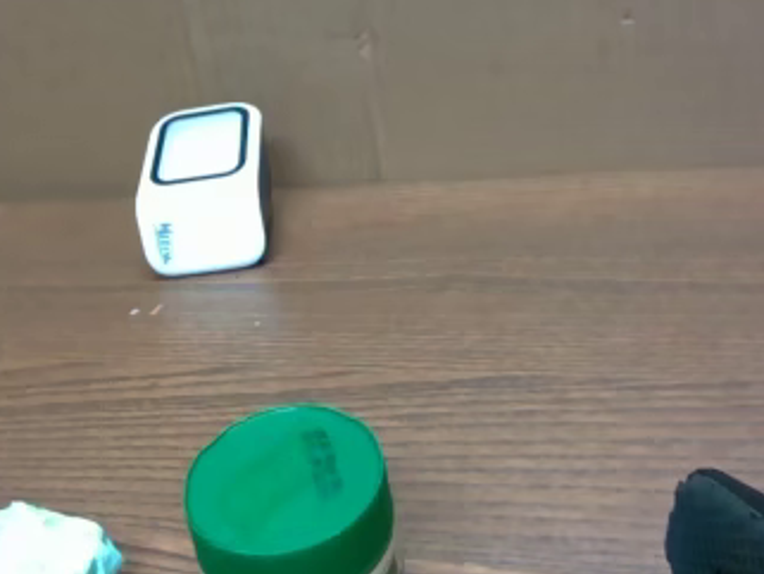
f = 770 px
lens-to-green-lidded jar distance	24 cm
